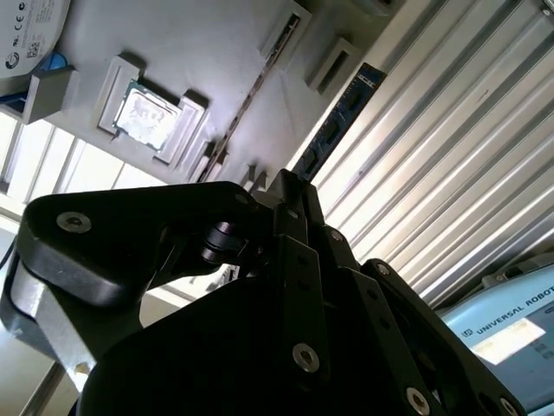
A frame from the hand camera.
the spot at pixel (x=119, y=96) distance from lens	9 inches
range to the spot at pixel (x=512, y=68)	9 inches
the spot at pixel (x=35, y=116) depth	8 inches
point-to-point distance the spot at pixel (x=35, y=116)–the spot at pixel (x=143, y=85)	3 inches
